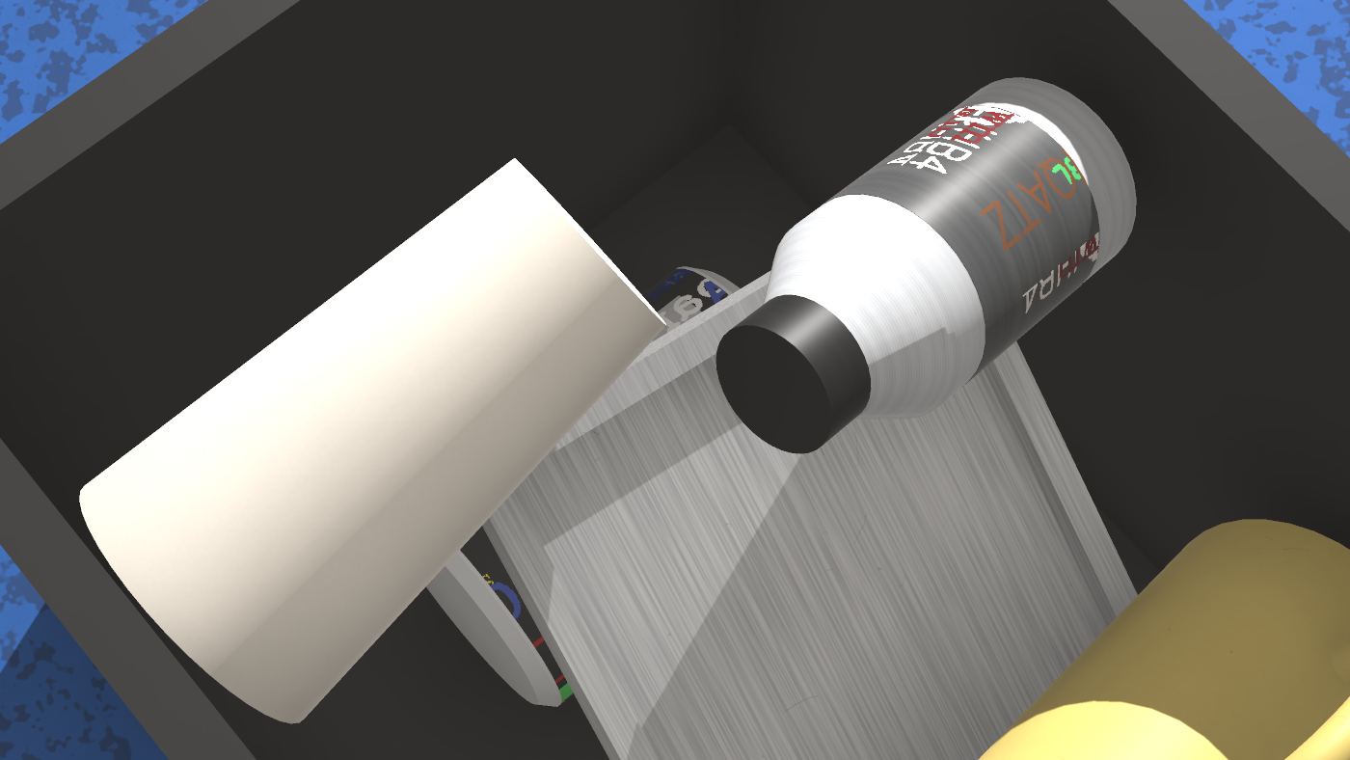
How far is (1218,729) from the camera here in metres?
0.509

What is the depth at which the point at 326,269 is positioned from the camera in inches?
23.90

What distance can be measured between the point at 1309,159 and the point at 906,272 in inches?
3.49

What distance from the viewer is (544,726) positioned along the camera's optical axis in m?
0.661

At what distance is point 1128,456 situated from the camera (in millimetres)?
645

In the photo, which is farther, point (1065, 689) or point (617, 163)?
point (617, 163)

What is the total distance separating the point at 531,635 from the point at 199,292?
0.122 m

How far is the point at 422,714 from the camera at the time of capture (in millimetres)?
661

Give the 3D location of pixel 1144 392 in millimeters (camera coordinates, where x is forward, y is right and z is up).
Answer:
(610, 122, -3)

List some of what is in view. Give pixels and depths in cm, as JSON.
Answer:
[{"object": "cup", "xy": [367, 444], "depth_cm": 45.6}]

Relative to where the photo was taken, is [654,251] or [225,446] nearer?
[225,446]

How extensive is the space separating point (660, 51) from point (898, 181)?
0.572 feet

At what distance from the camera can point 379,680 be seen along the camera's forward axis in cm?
66.5

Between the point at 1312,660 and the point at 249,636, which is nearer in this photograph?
the point at 249,636

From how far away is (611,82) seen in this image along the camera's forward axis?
2.110 feet

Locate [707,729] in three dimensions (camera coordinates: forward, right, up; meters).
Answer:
(0.539, 0.007, -0.080)

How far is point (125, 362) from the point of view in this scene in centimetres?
56.8

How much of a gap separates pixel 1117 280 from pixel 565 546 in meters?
0.158
